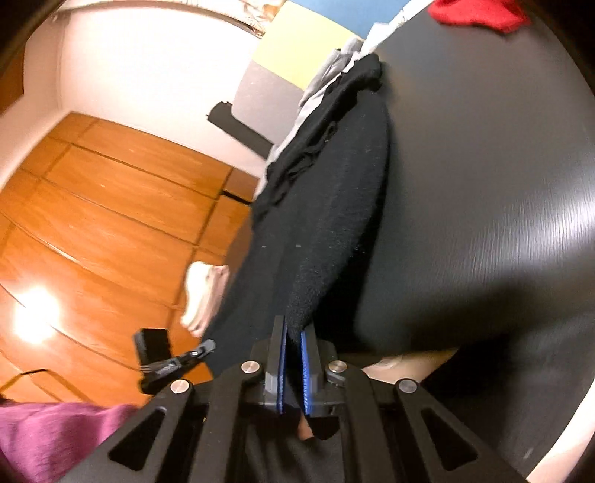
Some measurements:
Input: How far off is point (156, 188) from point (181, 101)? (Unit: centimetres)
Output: 63.2
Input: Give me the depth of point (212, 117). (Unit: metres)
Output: 1.195
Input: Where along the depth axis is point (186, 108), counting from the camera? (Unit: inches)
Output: 47.4
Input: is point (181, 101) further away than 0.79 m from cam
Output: yes
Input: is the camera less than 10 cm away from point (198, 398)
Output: yes
